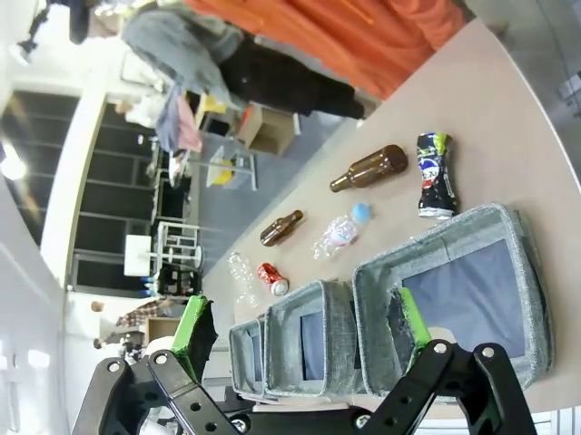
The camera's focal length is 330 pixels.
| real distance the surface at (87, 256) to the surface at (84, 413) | 5.7 m |
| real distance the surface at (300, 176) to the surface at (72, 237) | 4.1 m |
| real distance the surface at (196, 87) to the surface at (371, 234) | 1.1 m |
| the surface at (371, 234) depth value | 0.6 m |
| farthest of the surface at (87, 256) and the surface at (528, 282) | The surface at (87, 256) |
